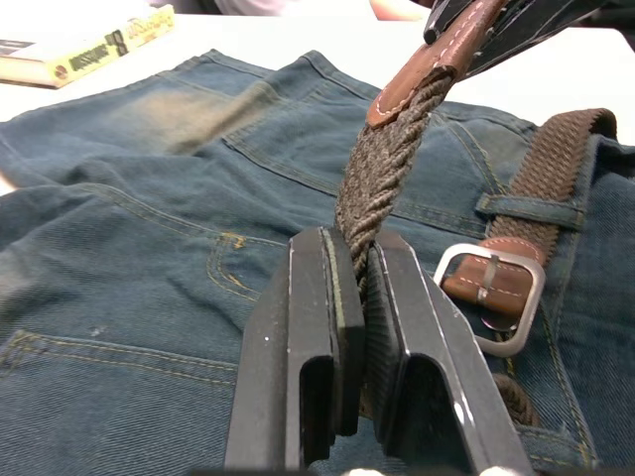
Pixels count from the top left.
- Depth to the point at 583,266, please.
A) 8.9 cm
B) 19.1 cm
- B
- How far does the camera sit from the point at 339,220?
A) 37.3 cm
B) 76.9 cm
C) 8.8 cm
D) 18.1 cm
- C
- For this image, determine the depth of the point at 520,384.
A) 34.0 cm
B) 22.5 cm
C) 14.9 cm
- C
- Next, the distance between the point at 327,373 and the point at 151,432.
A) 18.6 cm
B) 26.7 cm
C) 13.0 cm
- C
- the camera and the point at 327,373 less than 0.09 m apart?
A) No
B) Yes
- B
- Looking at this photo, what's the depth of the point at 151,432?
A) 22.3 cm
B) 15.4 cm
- B
